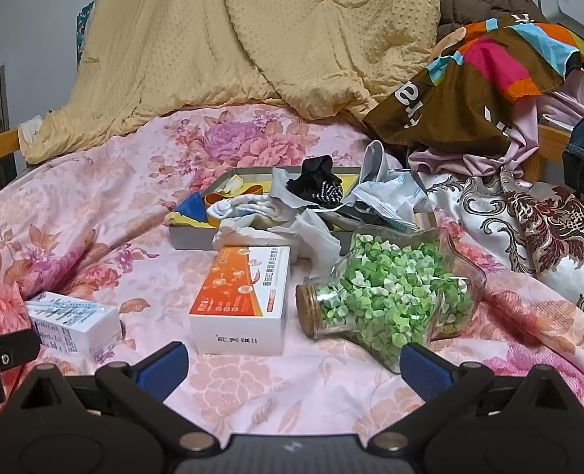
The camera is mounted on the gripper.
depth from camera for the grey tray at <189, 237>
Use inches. 17.3 in.
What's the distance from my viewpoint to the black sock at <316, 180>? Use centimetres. 41.1 cm.
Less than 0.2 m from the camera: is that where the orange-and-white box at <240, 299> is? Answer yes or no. No.
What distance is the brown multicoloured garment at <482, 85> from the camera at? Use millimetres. 488 mm.
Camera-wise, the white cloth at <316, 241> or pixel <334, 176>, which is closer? The white cloth at <316, 241>.
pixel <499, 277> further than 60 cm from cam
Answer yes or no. No.
